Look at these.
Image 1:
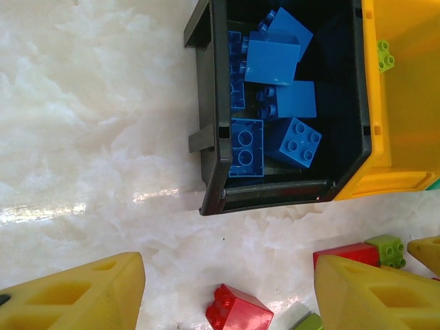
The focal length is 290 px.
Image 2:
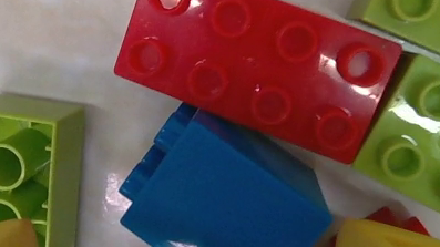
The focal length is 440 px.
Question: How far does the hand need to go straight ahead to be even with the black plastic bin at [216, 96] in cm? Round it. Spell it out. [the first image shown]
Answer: Ten centimetres

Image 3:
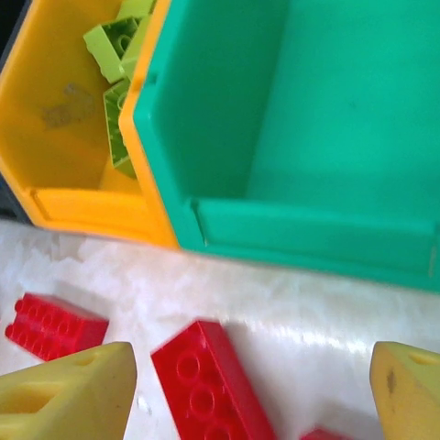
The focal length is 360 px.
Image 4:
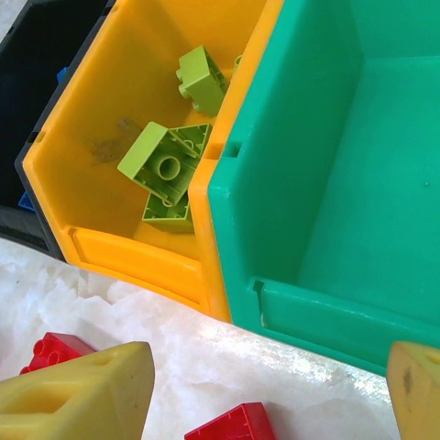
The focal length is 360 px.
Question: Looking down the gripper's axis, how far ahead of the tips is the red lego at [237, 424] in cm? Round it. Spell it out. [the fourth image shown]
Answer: Three centimetres

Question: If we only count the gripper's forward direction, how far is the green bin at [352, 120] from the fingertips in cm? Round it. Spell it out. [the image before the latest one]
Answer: Twelve centimetres

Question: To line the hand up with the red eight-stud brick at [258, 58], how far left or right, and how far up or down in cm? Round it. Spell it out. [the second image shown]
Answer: Two centimetres right, three centimetres up

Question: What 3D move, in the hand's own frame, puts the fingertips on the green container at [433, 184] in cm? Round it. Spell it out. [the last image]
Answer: Eight centimetres right, two centimetres up, nine centimetres forward

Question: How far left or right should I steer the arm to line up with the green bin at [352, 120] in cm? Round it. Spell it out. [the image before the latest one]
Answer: Five centimetres right

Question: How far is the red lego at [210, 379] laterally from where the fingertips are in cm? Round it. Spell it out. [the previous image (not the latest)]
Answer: Two centimetres left

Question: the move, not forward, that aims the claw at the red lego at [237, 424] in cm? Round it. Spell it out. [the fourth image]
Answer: One centimetre left, seven centimetres down

